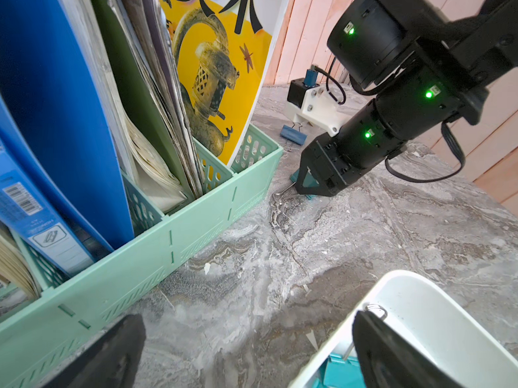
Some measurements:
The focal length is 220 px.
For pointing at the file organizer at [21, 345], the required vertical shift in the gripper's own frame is down.
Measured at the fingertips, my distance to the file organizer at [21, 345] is 14.5 cm.
